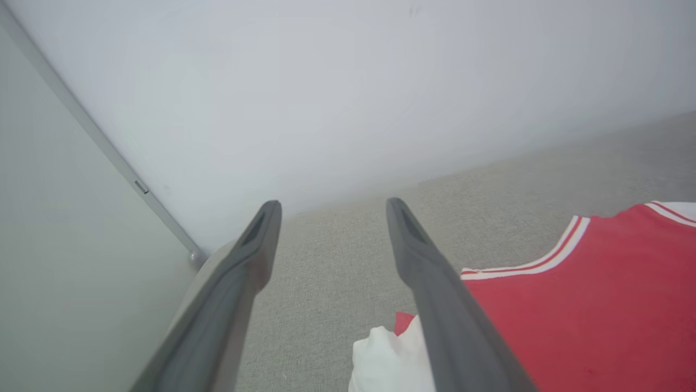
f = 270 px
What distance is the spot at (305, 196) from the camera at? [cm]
Approximately 65 centimeters

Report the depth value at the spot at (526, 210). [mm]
Approximately 335 millimeters

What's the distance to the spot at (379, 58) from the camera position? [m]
Approximately 0.50 meters

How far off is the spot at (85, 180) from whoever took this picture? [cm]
Approximately 47 centimeters

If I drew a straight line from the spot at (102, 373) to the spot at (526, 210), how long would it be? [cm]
Approximately 70 centimeters

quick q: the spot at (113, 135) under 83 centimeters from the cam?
Yes

